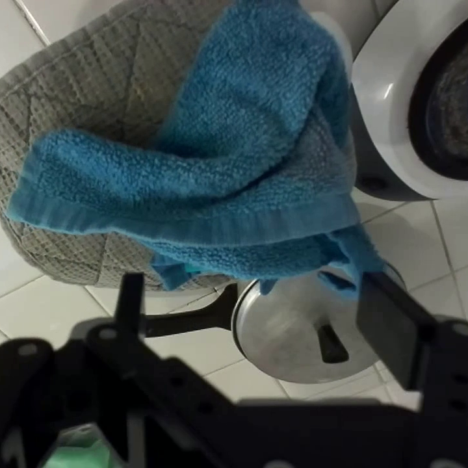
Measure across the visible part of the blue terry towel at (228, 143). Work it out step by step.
True span ~ 14.9 cm
Edges: (29, 153), (350, 137)
Span in the image = sqrt((350 - 29)**2 + (153 - 137)**2) = 321 px
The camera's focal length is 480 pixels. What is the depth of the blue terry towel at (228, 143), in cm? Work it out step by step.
Depth = focal length * true span / span in the image = 480 * 14.9 / 321 = 22.3 cm
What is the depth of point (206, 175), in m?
0.200
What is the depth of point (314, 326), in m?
0.443
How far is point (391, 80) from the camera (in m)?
0.344
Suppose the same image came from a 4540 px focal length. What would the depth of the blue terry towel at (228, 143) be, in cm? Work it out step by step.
Depth = focal length * true span / span in the image = 4540 * 14.9 / 321 = 210.7 cm
